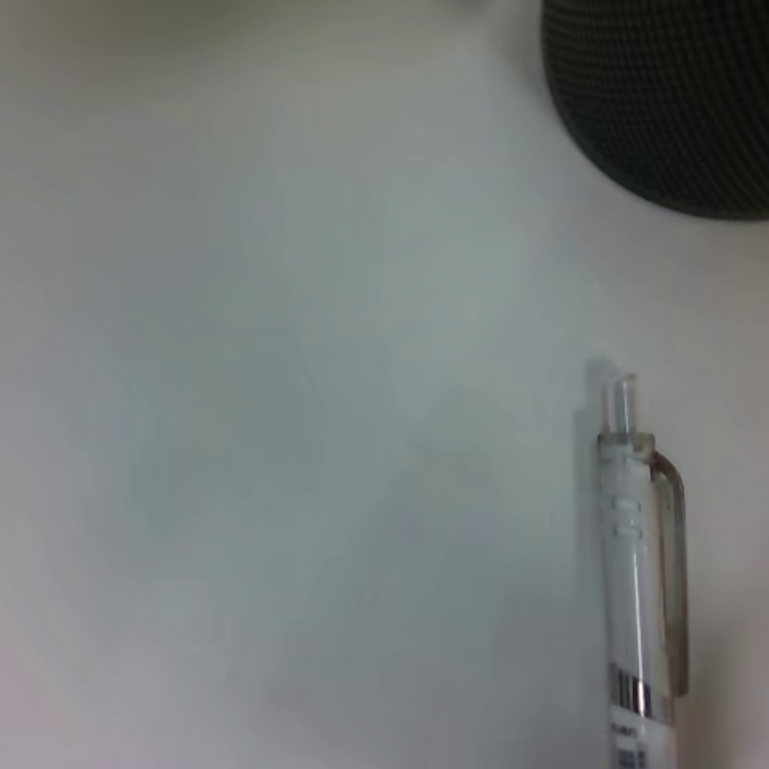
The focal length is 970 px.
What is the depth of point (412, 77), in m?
0.20
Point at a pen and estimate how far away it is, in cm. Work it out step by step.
Location: (640, 481)
Edge pixels: (604, 574), (684, 570)
Size in pixels = √((684 − 604)² + (574 − 570)²) = 80 px
Actual size ≈ 1.5 cm
Distance from the camera = focal length × actual size ÷ size in pixels = 970 × 1.5 ÷ 80 = 18.2 cm
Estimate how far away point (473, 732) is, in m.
0.19
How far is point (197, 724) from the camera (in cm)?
19.1
